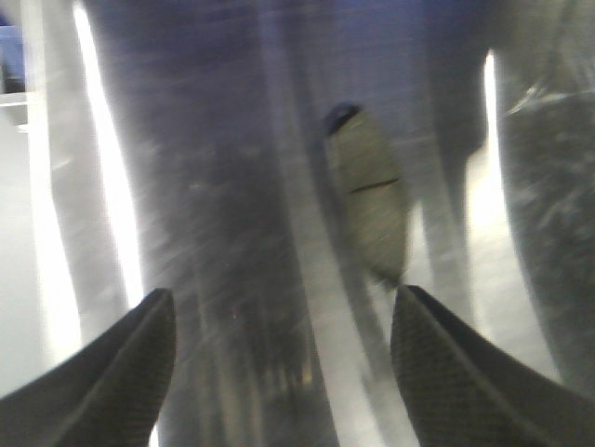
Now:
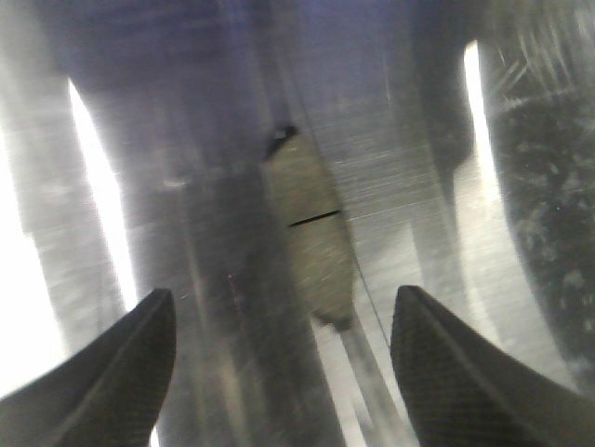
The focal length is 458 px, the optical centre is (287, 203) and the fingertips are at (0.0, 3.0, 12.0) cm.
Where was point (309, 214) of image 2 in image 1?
[370, 181]
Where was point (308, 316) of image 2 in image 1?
[366, 272]
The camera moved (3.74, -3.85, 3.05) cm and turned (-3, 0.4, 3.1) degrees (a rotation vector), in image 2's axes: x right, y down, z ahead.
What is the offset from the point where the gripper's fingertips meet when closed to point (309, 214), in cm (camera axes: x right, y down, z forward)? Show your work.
Match in image 1: (370, 181)
Lens distortion: small
With the camera's turn undone = (370, 181) rotated by (3, -0.4, -3.1) degrees = (365, 153)
Disparity in y = 153 - 214 = -61 px
Pixels from centre = 153 - 203 = -50 px
Depth = (focal length × move down - pixels from centre × move ahead) / disparity = (458 × (-3.85) - (-50) × 3.05) / (-61) = (-1763.3 - (-152.5)) / (-61) = -1610.8 / (-61) = 26.4 cm
Right of the camera = (x - centre x) × depth / focal length = (309 - 287) × 26.4 / 458 = 1.3 cm
Down from the camera = (y - centre y) × depth / focal length = (214 - 203) × 26.4 / 458 = 0.6 cm
Offset = (right, down, depth) - fingertips = (1.3, 0.6, 26.4) - (0.0, 3.0, 12.0) = (1.3, -2.4, 14.4) cm
Between the fingers? no
